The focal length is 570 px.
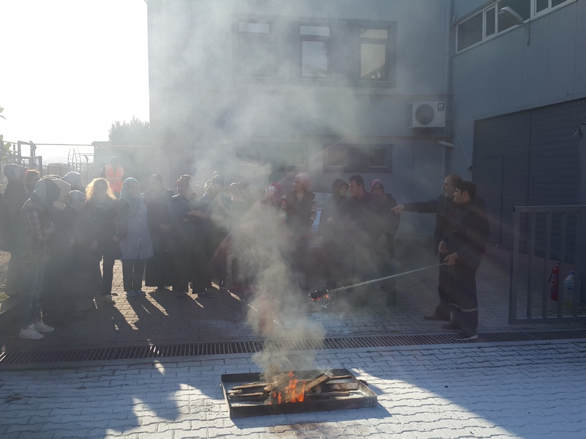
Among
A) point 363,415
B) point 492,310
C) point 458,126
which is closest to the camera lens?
point 363,415

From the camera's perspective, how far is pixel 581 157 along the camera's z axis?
871 centimetres

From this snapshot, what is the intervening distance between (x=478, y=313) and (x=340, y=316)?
169 centimetres

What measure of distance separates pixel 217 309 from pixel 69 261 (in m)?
1.90

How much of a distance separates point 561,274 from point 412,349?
2562 millimetres

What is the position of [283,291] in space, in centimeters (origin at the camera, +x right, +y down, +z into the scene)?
(-12, 96, 754)

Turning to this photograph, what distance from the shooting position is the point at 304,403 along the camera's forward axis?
4196 mm

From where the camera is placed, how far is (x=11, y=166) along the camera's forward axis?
24.0 ft

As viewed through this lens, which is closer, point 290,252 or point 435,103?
point 290,252

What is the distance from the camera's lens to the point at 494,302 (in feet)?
25.9

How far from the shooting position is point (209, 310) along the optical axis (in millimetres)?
7382

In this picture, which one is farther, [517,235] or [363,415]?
[517,235]

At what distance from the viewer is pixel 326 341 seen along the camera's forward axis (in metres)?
6.09

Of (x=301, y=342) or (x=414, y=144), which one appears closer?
(x=301, y=342)

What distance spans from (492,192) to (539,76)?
2.77 meters

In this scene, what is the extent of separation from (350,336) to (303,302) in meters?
1.51

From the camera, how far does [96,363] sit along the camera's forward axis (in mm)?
5338

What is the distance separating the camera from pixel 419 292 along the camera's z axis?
337 inches

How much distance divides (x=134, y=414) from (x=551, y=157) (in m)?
8.36

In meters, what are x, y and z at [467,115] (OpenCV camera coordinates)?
(4.06, -2.43, 13.06)

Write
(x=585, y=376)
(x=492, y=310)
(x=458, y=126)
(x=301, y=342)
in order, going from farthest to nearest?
(x=458, y=126) > (x=492, y=310) > (x=301, y=342) > (x=585, y=376)

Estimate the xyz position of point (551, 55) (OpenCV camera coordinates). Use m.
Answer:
(4.50, -2.85, 9.69)

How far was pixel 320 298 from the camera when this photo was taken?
6.62 meters
